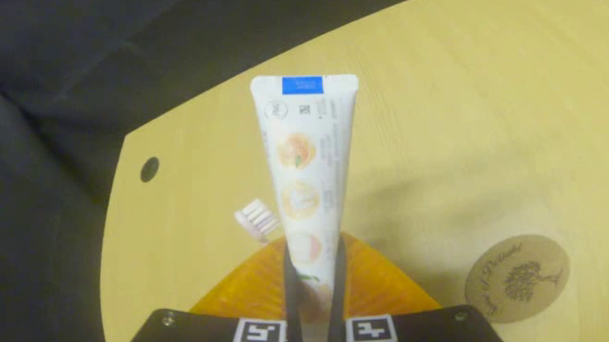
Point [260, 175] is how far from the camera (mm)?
Approximately 391 mm.

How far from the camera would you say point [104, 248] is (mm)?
Approximately 497 mm.

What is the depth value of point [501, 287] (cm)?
Approximately 20.0 cm.

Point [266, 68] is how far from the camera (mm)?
Approximately 503 mm.

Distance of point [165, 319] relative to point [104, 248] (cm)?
Approximately 57.8 cm.

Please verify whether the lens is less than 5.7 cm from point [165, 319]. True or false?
False.

